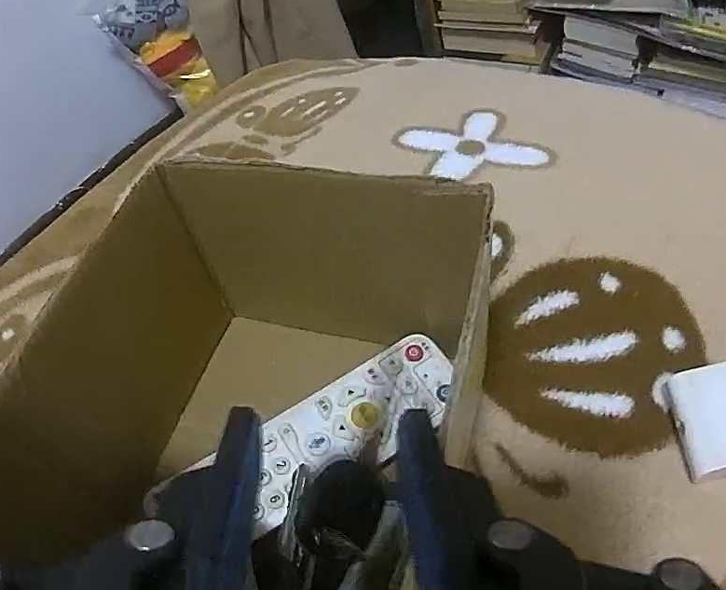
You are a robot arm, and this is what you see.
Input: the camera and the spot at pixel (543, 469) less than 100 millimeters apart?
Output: no
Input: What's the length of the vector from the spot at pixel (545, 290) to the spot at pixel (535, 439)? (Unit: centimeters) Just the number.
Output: 8.2
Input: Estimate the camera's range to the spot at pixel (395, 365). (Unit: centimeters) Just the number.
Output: 24.6
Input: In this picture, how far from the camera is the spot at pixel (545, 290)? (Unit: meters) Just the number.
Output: 0.284
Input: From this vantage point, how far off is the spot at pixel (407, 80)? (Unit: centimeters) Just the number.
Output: 47.2
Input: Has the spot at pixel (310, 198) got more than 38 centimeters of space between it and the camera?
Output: no
